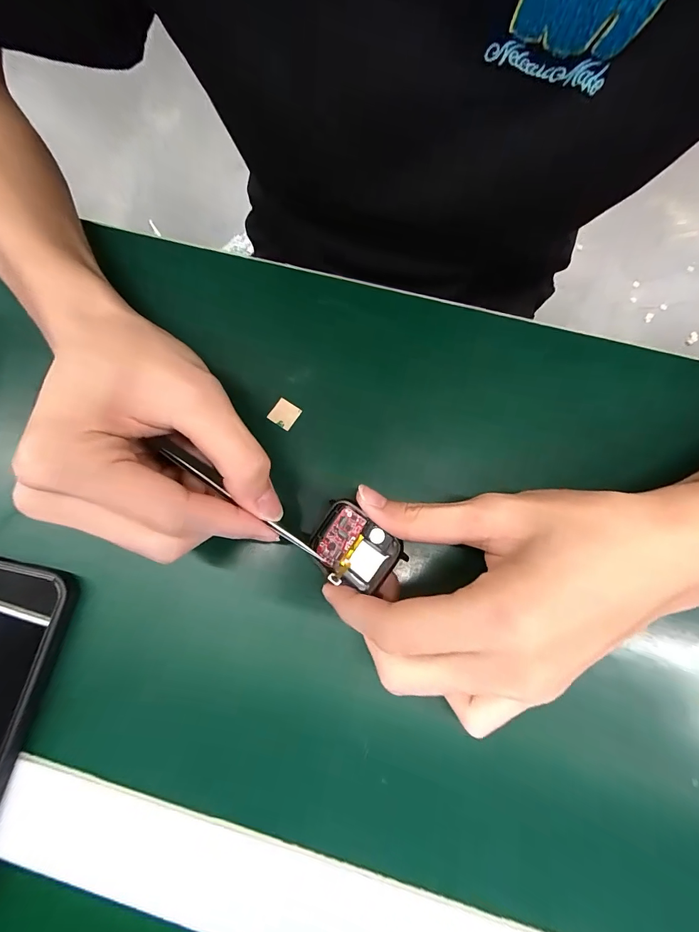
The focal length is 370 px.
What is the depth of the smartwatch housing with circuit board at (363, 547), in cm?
18.7
